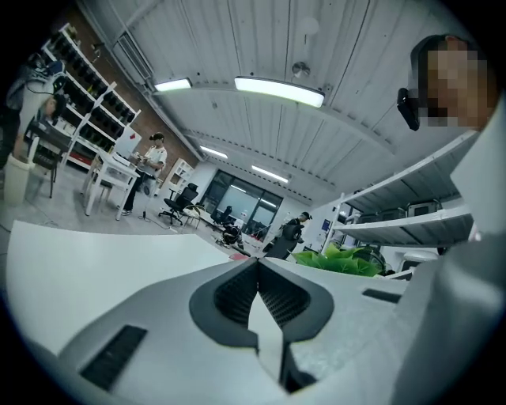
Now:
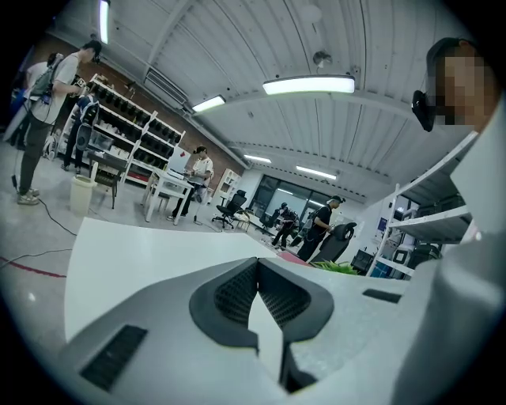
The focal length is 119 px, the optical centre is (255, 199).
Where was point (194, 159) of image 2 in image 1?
[145, 144]
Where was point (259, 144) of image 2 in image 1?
[218, 137]
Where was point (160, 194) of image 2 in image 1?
[102, 183]
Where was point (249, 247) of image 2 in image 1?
[200, 250]
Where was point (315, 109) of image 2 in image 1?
[280, 115]
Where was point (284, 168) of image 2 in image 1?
[239, 166]
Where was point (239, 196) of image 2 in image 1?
[190, 190]
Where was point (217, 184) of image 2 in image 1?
[166, 174]
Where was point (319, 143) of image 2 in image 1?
[277, 147]
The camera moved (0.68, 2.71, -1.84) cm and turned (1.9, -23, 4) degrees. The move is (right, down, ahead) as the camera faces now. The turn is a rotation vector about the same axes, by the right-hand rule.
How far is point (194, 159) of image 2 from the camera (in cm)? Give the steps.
In image 1: (145, 144)
Lens distortion: too large to triangulate
Depth by eye ≈ 380.0 cm
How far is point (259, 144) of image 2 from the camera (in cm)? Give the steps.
In image 1: (218, 137)
Lens distortion: too large to triangulate
Depth by eye ≈ 378.9 cm
